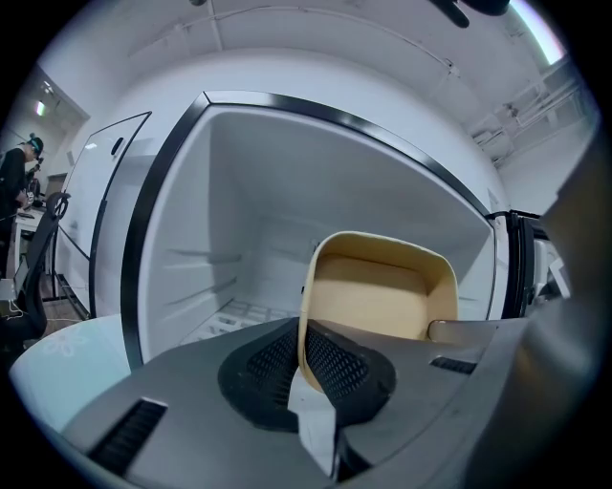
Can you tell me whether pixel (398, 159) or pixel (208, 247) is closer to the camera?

The nearer one is pixel (398, 159).

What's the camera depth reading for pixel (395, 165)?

3.9 inches, roughly.

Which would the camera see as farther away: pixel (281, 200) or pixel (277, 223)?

That would be pixel (277, 223).

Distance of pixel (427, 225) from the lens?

It's roughly 6.9 inches from the lens.

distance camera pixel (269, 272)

Estimated at 10.8 inches.

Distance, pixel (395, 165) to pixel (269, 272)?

It comes to 10.1 inches.

